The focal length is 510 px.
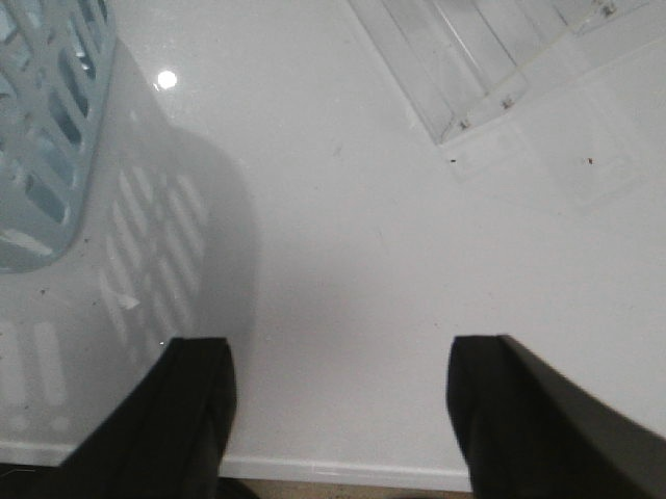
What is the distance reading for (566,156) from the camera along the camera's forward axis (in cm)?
33.1

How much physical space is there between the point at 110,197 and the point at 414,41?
0.710 feet

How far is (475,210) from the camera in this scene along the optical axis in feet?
1.034

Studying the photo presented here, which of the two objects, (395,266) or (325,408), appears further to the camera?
(395,266)

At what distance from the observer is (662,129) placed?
0.344m

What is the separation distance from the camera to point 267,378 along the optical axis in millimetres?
277

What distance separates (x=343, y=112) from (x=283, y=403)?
0.584 feet

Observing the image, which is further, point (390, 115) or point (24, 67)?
point (390, 115)

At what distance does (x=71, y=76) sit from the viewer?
25.0 centimetres

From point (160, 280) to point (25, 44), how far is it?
13.0 centimetres

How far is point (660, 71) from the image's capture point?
0.356 meters

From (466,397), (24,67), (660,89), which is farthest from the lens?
(660,89)

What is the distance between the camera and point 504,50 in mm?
348

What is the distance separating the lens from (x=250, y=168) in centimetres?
30.8

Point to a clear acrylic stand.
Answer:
[489, 62]

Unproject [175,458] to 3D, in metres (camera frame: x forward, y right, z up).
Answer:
(0.076, -0.023, -0.032)

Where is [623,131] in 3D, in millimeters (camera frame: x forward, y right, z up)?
(340, 193, 70)

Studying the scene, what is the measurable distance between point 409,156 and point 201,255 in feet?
0.459
